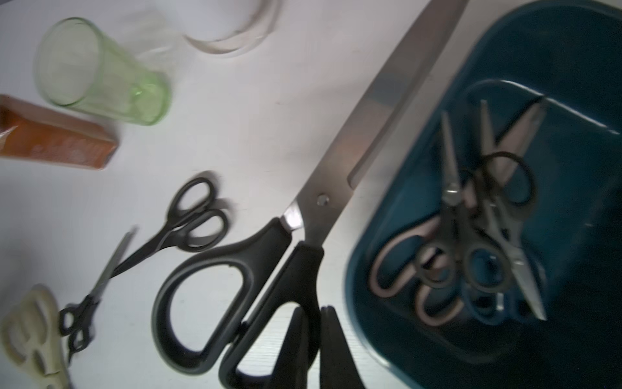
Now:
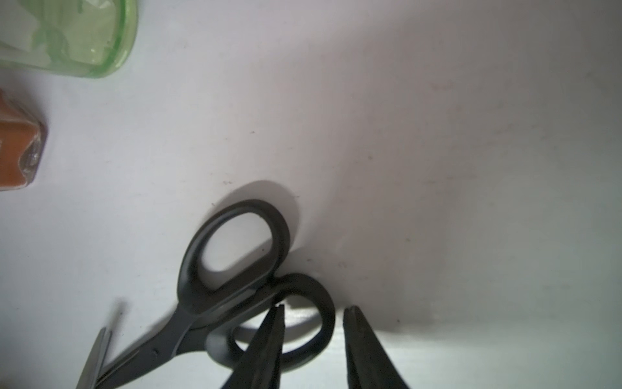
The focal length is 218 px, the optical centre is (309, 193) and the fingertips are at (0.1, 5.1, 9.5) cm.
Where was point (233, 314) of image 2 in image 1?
[188, 224]
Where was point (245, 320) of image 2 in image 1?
[192, 229]
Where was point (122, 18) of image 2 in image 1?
[165, 105]
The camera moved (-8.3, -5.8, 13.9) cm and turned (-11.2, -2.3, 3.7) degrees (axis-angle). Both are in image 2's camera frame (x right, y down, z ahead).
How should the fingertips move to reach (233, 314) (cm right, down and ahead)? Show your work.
In image 1: (188, 224)
Lens distortion: small
Corrected for the turn = (188, 224) rotated by (11.2, 2.3, -3.7) degrees = (201, 188)
Disparity in y = 188 − 314 = -126 px
Pixels from centre = 188 − 193 = -5 px
Depth = (focal length × move down − pixels from centre × move ahead) / disparity = (218 × (-5.8) − (-5) × 13.9) / (-126) = (-1264.4 − (-69.5)) / (-126) = -1194.9 / (-126) = 9.5 cm
Right of the camera ≈ -3.3 cm
Down from the camera ≈ 4.9 cm
From the fingertips = (right, down, depth) − fingertips = (-3.3, 4.9, 9.5) − (0.1, 5.1, 9.5) = (-3.4, -0.2, 0.0) cm
Between the fingers? maybe
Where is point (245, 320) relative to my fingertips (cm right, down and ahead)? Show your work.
In image 1: (192, 229)
Lens distortion: small
Corrected for the turn = (192, 229) rotated by (11.2, 2.3, -3.7) degrees = (206, 193)
Disparity in y = 193 − 320 = -127 px
Pixels from centre = 193 − 193 = 0 px
Depth = (focal length × move down − pixels from centre × move ahead) / disparity = (218 × (-5.8) − 0 × 13.9) / (-127) = (-1264.4 − 0) / (-127) = -1264.4 / (-127) = 10.0 cm
Right of the camera ≈ -2.9 cm
Down from the camera ≈ 5.4 cm
From the fingertips = (right, down, depth) − fingertips = (-2.9, 5.4, 10.0) − (0.1, 5.1, 9.5) = (-3.0, 0.3, 0.5) cm
Between the fingers? maybe
